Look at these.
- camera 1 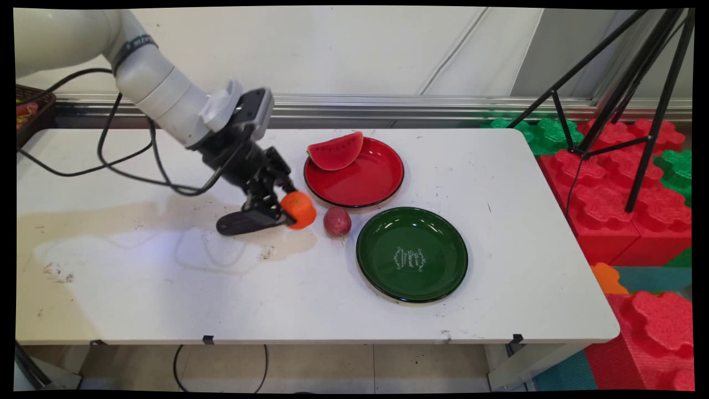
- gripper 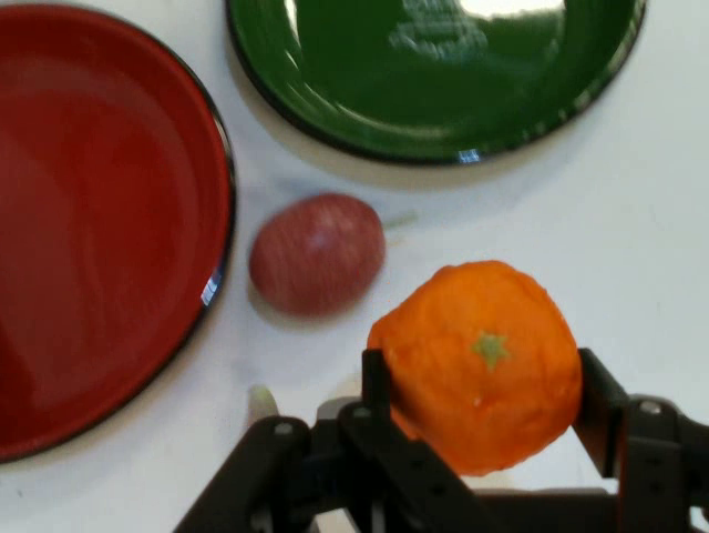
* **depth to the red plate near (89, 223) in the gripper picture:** 361 millimeters
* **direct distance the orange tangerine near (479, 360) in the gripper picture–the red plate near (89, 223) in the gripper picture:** 271 millimeters
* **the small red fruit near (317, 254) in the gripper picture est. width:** 69 millimeters
